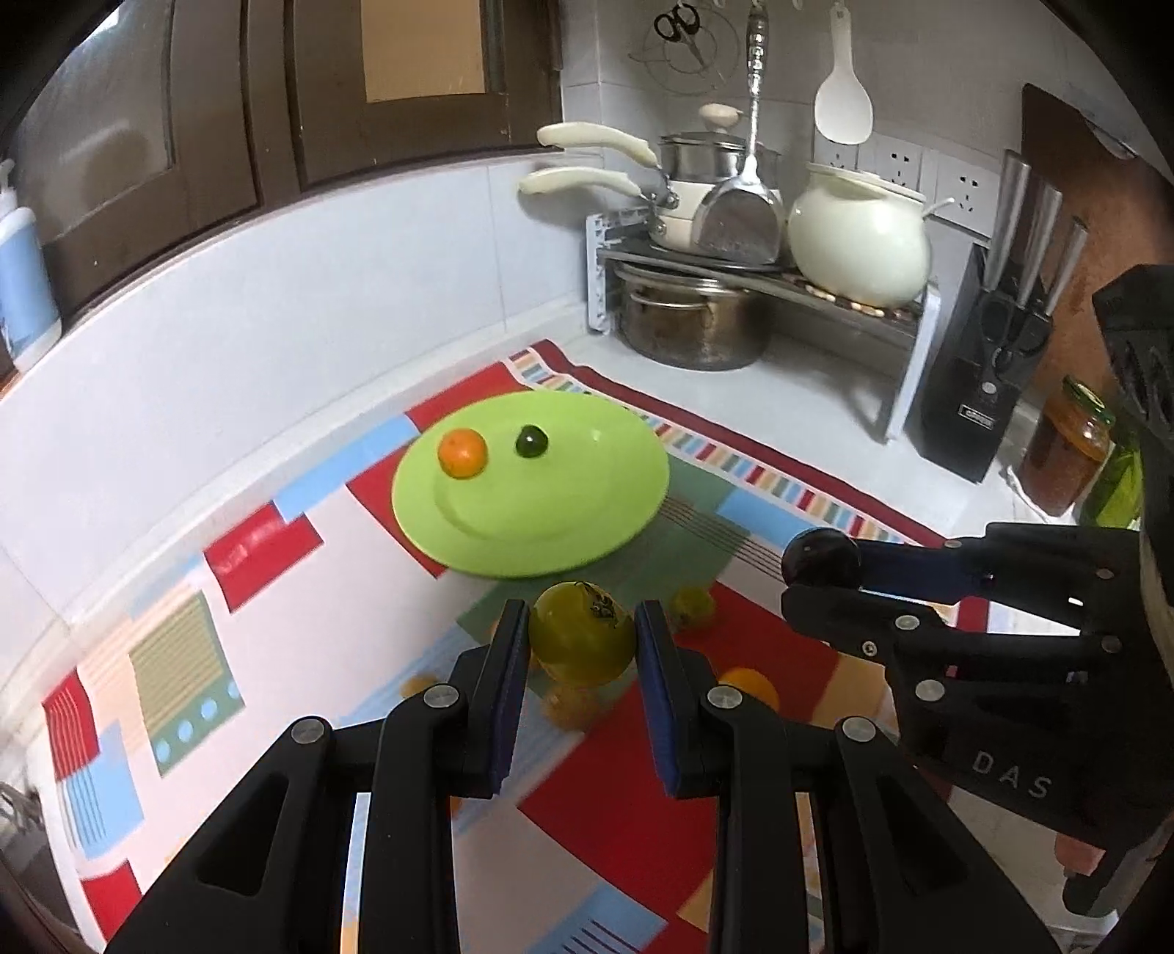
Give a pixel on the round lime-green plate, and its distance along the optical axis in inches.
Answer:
(588, 529), 12 in
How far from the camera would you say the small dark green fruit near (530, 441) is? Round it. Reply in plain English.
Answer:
Measured from the camera, the small dark green fruit near (530, 441) is 15 in away.
